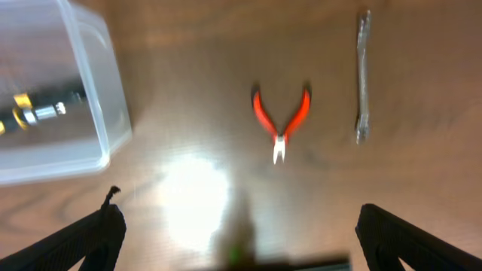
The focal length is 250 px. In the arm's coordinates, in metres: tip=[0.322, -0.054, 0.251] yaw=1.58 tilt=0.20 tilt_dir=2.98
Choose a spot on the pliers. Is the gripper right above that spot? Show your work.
Pliers: at (282, 136)
Going straight down, the gripper lands at: (233, 115)
Error right in the picture ≈ 0.071 m
Error up in the picture ≈ -0.030 m
Picture right, in the arm's axes = (cos(yaw), sin(yaw)) = (cos(1.58), sin(1.58)) = (-0.009, 1.000)
Picture up, in the arm's axes = (-sin(yaw), cos(yaw)) = (-1.000, -0.009)
Move = error right * picture right + error up * picture up = 0.071 * (-0.009, 1.000) + (-0.030) * (-1.000, -0.009) = (0.029, 0.071) m
Target = tip + move = (0.322, -0.054) + (0.029, 0.071) = (0.351, 0.017) m
Distance to move = sqrt(0.029^2 + 0.071^2) = 0.077 m
Lined up (within 0.02 m)? 0.077 >= 0.02, so no
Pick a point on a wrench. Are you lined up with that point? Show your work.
Wrench: at (365, 16)
Going straight down, the gripper lands at: (233, 115)
Error right in the picture ≈ 0.173 m
Error up in the picture ≈ 0.133 m
Picture right, in the arm's axes = (cos(yaw), sin(yaw)) = (cos(1.58), sin(1.58)) = (-0.009, 1.000)
Picture up, in the arm's axes = (-sin(yaw), cos(yaw)) = (-1.000, -0.009)
Move = error right * picture right + error up * picture up = 0.173 * (-0.009, 1.000) + 0.133 * (-1.000, -0.009) = (-0.135, 0.172) m
Target = tip + move = (0.322, -0.054) + (-0.135, 0.172) = (0.187, 0.118) m
Distance to move = sqrt((-0.135)^2 + 0.172^2) = 0.219 m
Lined up (within 0.02 m)? 0.219 >= 0.02, so no
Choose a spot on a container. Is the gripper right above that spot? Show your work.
Container: at (56, 44)
Going straight down, the gripper lands at: (233, 115)
Error right in the picture ≈ -0.238 m
Error up in the picture ≈ 0.098 m
Picture right, in the arm's axes = (cos(yaw), sin(yaw)) = (cos(1.58), sin(1.58)) = (-0.009, 1.000)
Picture up, in the arm's axes = (-sin(yaw), cos(yaw)) = (-1.000, -0.009)
Move = error right * picture right + error up * picture up = -0.238 * (-0.009, 1.000) + 0.098 * (-1.000, -0.009) = (-0.096, -0.239) m
Target = tip + move = (0.322, -0.054) + (-0.096, -0.239) = (0.226, -0.293) m
Distance to move = sqrt((-0.096)^2 + (-0.239)^2) = 0.258 m
Lined up (within 0.02 m)? 0.258 >= 0.02, so no
